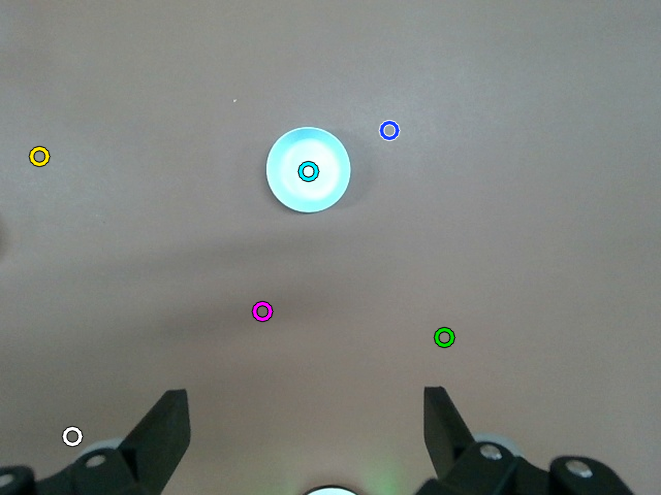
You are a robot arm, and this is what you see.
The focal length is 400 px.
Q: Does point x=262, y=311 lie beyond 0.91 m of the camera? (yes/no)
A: no
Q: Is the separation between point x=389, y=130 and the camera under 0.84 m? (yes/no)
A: yes
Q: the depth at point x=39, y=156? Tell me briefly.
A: The image puts point x=39, y=156 at a depth of 0.596 m.
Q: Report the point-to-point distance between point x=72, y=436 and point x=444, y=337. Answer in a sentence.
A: The direct distance between point x=72, y=436 and point x=444, y=337 works out to 0.658 m.
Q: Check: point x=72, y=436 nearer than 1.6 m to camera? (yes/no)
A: yes
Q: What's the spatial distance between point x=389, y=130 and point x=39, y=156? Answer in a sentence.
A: The vector from point x=389, y=130 to point x=39, y=156 has a length of 0.528 m.
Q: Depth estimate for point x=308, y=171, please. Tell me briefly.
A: The range from the camera to point x=308, y=171 is 0.604 m.
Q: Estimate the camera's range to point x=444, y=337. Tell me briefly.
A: Point x=444, y=337 lies at roughly 0.658 m from the camera.
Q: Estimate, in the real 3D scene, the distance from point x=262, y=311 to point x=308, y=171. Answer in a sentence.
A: The real-world distance between point x=262, y=311 and point x=308, y=171 is approximately 0.235 m.
